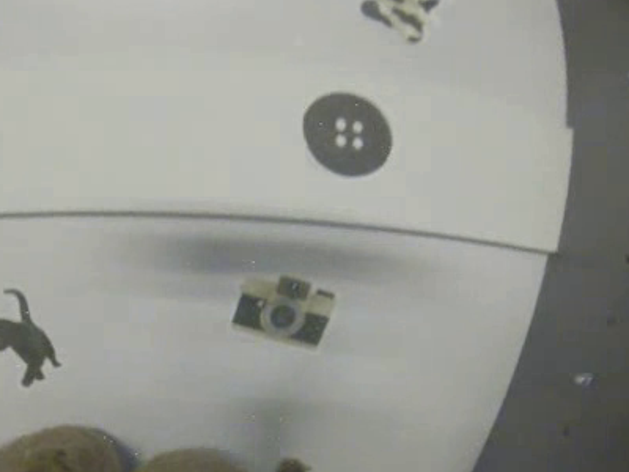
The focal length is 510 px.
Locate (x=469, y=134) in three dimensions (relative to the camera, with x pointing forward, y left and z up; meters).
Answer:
(0.227, -0.075, 0.058)

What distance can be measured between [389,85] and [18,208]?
6.66 inches

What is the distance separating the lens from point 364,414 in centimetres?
23.8

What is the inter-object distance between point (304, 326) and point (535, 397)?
132 millimetres

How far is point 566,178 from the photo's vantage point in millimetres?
241

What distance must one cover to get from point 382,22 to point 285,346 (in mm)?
178

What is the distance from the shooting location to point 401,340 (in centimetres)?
23.5

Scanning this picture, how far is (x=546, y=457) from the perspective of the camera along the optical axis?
0.213m

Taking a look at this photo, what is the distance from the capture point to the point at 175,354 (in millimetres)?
211

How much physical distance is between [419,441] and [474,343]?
68mm

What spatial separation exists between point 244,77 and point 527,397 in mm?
220

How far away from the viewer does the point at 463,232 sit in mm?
232

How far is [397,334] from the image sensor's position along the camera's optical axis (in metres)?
0.233

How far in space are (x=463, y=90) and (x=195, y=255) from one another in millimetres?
154

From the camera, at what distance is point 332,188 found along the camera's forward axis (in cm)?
21.5

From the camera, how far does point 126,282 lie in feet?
0.660

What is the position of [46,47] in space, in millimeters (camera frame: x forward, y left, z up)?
(179, 101, 99)

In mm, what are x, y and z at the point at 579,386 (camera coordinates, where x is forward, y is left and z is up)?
(210, -133, -68)
